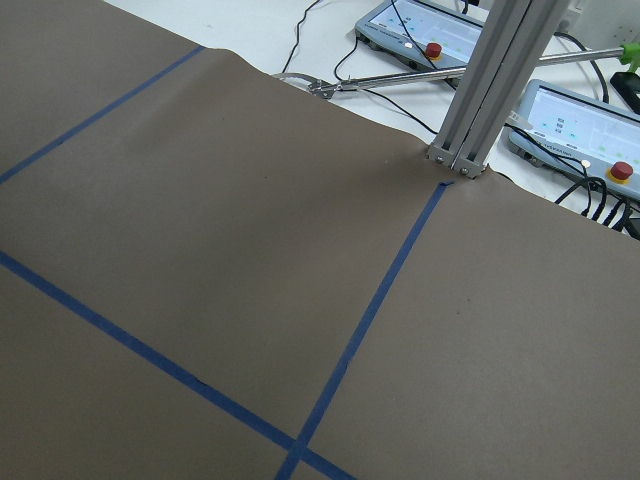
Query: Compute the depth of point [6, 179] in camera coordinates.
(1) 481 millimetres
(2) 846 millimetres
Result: (1) 481 millimetres
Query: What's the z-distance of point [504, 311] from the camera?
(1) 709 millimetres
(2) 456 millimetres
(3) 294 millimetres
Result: (2) 456 millimetres
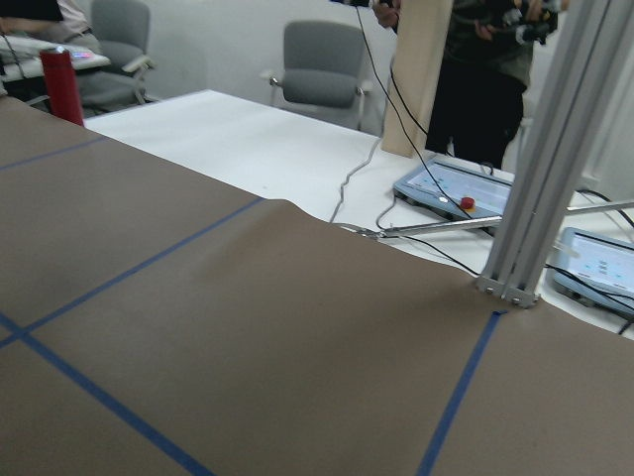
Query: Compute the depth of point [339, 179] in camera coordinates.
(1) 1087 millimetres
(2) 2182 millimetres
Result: (1) 1087 millimetres
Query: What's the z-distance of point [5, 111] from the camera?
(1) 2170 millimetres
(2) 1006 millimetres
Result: (2) 1006 millimetres
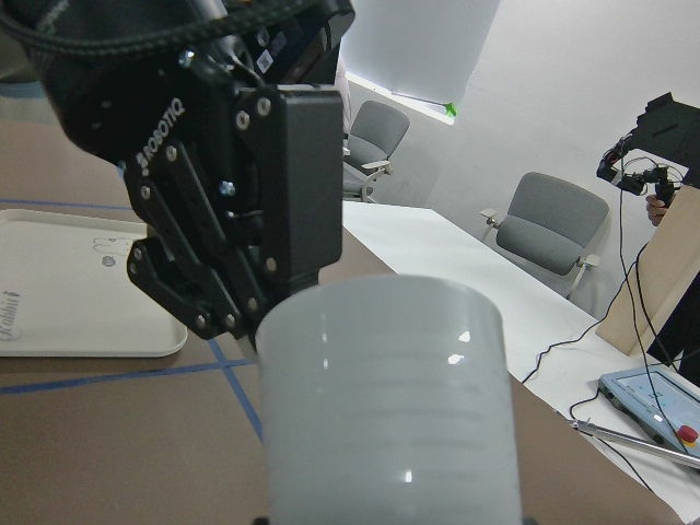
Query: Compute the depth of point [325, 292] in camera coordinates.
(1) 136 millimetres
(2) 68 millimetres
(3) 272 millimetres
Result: (1) 136 millimetres
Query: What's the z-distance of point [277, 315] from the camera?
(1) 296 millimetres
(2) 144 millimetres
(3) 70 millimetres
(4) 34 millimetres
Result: (2) 144 millimetres
